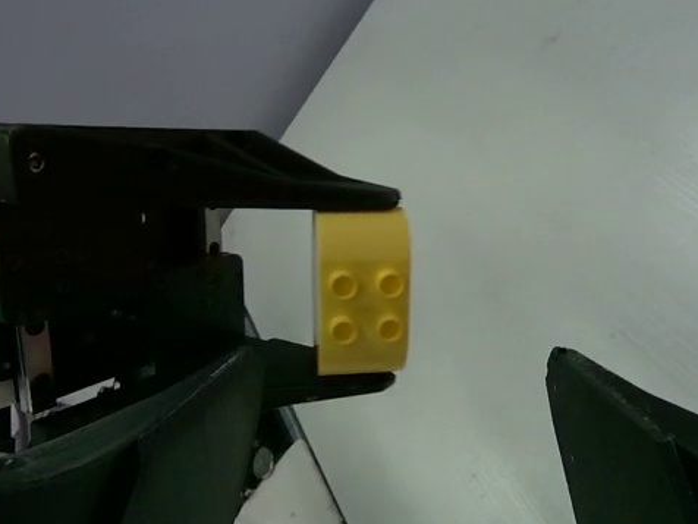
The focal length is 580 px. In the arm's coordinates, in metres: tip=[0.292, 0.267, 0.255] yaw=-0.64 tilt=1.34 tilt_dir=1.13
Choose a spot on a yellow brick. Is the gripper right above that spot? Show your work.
Yellow brick: at (364, 247)
Spot straight below the gripper: (689, 452)
Error right in the picture ≈ -0.029 m
Error up in the picture ≈ 0.047 m
Picture right, in the arm's axes = (cos(yaw), sin(yaw)) = (cos(-0.64), sin(-0.64)) = (0.802, -0.597)
Picture up, in the arm's axes = (-sin(yaw), cos(yaw)) = (0.597, 0.802)
Move = error right × picture right + error up × picture up = -0.029 × (0.802, -0.597) + 0.047 × (0.597, 0.802) = (0.005, 0.055) m
Goal = tip + move = (0.292, 0.267) + (0.005, 0.055) = (0.297, 0.322) m
Length of the move = √(0.005² + 0.055²) = 0.055 m
Lined up (within 0.02 m)? 0.055 ≥ 0.02, so no
